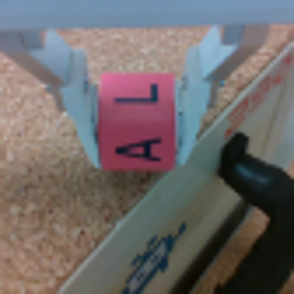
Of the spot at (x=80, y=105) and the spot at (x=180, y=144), the spot at (x=180, y=144) is lower.
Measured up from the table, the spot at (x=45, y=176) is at zero centimetres.
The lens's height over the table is sixteen centimetres.
